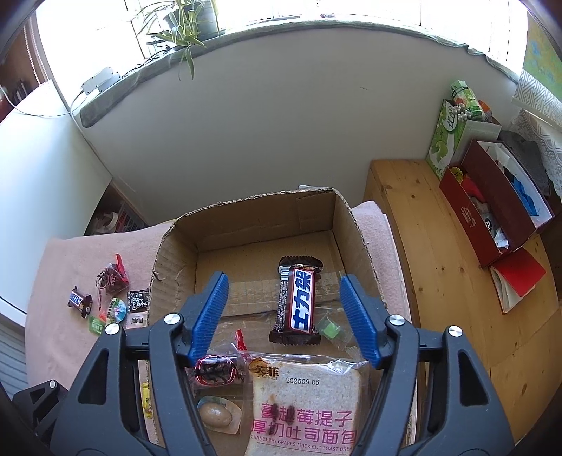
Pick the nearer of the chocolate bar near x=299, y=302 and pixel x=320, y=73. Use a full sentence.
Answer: Between the chocolate bar near x=299, y=302 and pixel x=320, y=73, the lens is nearest to the chocolate bar near x=299, y=302.
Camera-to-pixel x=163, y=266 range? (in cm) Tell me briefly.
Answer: Pixel x=163, y=266 has a depth from the camera of 17.4 cm.
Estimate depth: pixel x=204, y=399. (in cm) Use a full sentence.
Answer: In this image, the depth of pixel x=204, y=399 is roughly 13.5 cm.
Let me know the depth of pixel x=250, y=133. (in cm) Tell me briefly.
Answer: Along the camera's viewing axis, pixel x=250, y=133 is 56.7 cm out.
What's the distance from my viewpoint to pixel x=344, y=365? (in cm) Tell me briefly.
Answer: Along the camera's viewing axis, pixel x=344, y=365 is 11.5 cm out.
